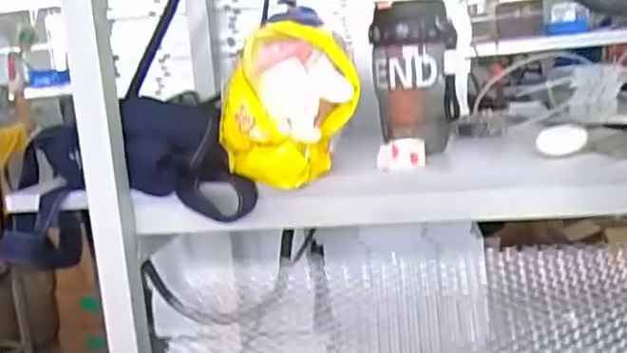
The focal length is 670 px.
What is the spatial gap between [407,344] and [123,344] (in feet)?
1.683

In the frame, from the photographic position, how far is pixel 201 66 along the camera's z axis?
91.2 centimetres

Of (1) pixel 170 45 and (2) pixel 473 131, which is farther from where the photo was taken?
(1) pixel 170 45

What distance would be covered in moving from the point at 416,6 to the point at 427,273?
0.502 m

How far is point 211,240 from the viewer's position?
3.290 ft

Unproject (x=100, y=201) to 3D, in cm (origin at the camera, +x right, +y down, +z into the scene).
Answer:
(-19.9, 2.3, 62.0)

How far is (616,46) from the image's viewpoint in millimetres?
819

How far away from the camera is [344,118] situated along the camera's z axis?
1.944 feet

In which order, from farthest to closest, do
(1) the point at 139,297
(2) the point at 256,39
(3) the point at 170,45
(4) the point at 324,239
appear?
(4) the point at 324,239 → (3) the point at 170,45 → (1) the point at 139,297 → (2) the point at 256,39

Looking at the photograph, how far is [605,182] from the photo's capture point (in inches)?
24.34

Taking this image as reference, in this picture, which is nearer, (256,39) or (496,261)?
(256,39)

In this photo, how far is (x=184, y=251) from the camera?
990mm

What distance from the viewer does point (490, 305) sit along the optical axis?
0.999 m

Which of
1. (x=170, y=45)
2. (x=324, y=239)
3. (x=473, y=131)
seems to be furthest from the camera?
(x=324, y=239)

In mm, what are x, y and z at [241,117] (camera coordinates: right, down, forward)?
(-64, -53, 590)

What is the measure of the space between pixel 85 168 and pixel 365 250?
543 mm

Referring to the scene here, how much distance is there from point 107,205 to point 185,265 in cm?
38.4

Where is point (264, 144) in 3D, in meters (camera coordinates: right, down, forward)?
(-0.043, -0.028, 0.590)

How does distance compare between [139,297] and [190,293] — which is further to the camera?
[190,293]

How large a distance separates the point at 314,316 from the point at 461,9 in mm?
513

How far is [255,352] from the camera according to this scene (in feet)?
3.302

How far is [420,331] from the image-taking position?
102.7 centimetres

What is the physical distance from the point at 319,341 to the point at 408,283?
16.6 cm
